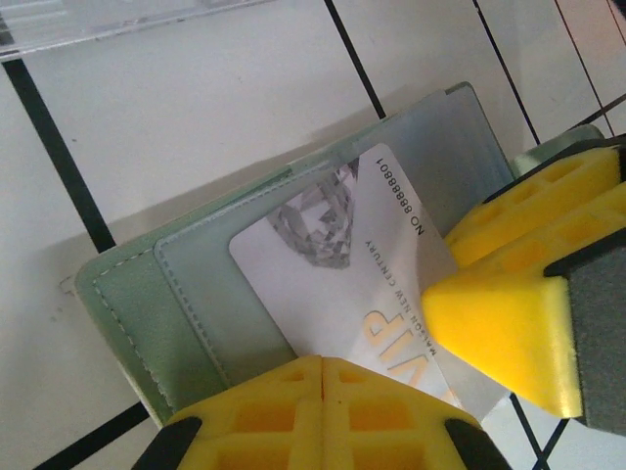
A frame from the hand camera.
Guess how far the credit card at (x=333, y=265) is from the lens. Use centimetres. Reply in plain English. From the viewpoint of this photo, the credit card at (x=333, y=265) is 9.8 cm away.
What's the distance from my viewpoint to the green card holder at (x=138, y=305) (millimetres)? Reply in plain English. The camera sees the green card holder at (x=138, y=305) at a depth of 78 mm.
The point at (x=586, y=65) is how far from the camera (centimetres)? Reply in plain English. Measured from the camera, the point at (x=586, y=65) is 25.2 cm away.
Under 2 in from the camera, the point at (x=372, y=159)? No.
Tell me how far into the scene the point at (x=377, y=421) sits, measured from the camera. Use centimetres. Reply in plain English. The camera sees the point at (x=377, y=421) at a depth of 7.3 cm.
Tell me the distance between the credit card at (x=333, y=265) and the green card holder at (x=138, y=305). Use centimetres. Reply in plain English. In the real scene, the credit card at (x=333, y=265) and the green card holder at (x=138, y=305) are separated by 4.6 cm, point to point.
